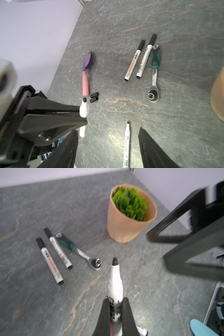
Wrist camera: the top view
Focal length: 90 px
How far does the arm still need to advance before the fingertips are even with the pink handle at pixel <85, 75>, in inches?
12.4
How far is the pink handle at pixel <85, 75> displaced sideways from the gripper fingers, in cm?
9.6 left
